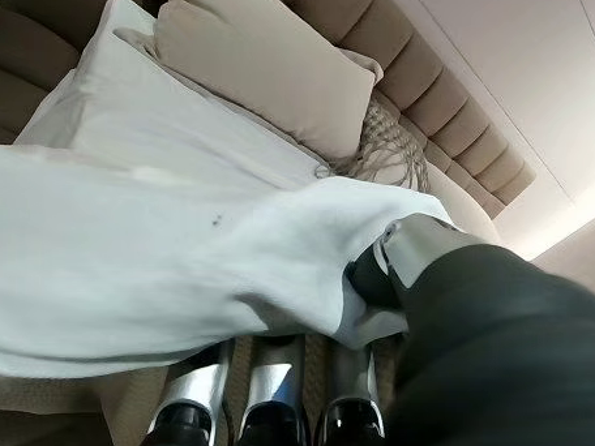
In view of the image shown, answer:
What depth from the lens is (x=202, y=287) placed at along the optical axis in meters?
0.076

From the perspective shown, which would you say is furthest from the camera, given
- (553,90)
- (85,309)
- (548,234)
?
(548,234)

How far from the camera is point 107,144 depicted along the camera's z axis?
53.7 cm

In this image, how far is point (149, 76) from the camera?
28.65 inches

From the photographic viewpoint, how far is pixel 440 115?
5.054 feet

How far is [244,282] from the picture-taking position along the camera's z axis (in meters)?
0.076

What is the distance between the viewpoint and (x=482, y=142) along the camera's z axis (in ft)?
5.580

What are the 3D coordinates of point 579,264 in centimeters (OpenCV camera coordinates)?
(187.1, 27.5, 257.1)

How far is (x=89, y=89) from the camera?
600mm

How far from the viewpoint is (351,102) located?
111.5 centimetres

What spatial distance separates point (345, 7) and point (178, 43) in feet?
1.899

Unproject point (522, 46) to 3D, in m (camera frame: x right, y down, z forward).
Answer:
(0.890, -0.694, 1.578)

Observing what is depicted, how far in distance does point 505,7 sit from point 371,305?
1.733 metres

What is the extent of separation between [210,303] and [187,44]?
86.7 centimetres

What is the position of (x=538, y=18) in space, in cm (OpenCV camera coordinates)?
(89.7, -75.7, 148.9)

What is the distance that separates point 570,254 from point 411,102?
6.375 ft

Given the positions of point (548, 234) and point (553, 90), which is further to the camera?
point (548, 234)

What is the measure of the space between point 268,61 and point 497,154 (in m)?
1.279

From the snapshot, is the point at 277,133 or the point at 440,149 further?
the point at 440,149

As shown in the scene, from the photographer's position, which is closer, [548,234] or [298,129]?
[298,129]

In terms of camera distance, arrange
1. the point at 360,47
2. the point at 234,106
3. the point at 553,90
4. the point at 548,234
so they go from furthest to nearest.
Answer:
the point at 548,234, the point at 553,90, the point at 360,47, the point at 234,106

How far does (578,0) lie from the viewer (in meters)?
1.445

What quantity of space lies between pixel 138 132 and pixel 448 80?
1214mm
